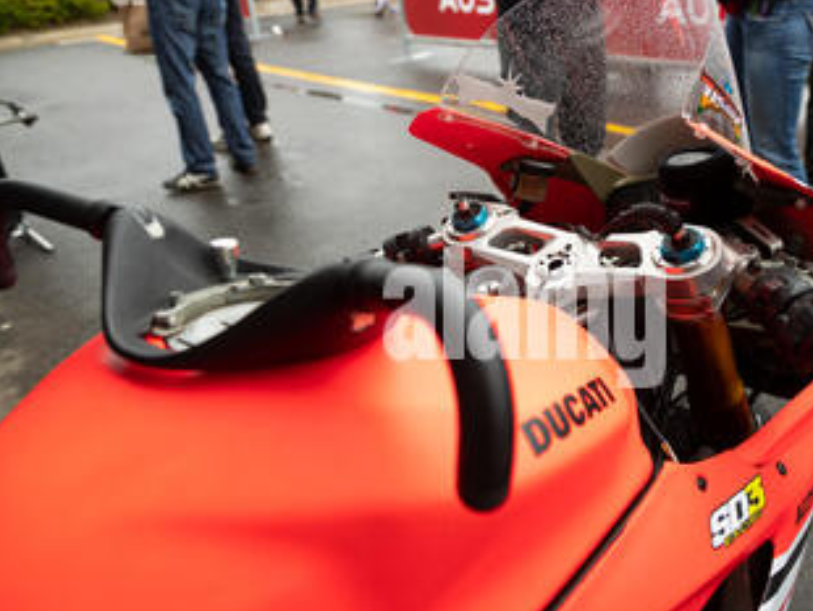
Question: the depth at the clear windscreen? A rough figure will do.
Answer: 123 centimetres

Question: Estimate how far from the lens the front fork tube is. A rough figure will do.
Answer: 108 centimetres

Question: What is the distance between the clear windscreen at pixel (607, 61) and the front fork tube at pixel (714, 381), measured point to point? A rough figure will do.
Answer: 47 centimetres

Question: Let me know the depth of the spot at pixel (258, 483). A rough figure will do.
Answer: 75 centimetres

Question: Could you work out the distance between the spot at pixel (258, 483) and the spot at pixel (344, 557)? A rough figure will do.
Answer: 10 centimetres

Question: Estimate depth: the spot at pixel (329, 281). A rough figure will do.
Answer: 71 centimetres

Question: What's the camera depth reading for the spot at pixel (344, 557)? A rough figure will do.
Answer: 73 centimetres

Question: Find the distance between the spot at pixel (580, 601) and the camera. A rough figure will do.
Answer: 81 centimetres

